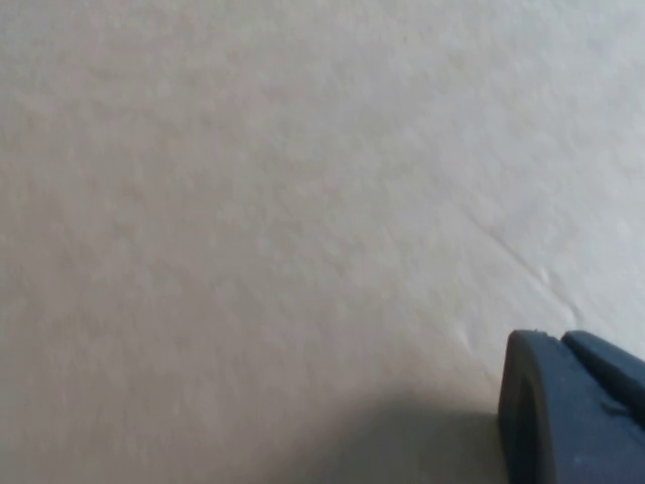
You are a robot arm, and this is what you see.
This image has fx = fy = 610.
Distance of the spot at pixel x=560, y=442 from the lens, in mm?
Estimated at 74 mm.
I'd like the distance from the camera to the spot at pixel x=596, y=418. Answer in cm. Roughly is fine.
It's roughly 8 cm from the lens.
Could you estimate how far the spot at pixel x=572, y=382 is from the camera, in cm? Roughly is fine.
It's about 9 cm away.
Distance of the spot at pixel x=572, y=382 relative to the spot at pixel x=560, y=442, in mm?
Just about 20 mm.
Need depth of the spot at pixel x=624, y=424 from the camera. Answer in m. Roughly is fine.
Around 0.08 m.
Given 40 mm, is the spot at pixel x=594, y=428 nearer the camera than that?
no
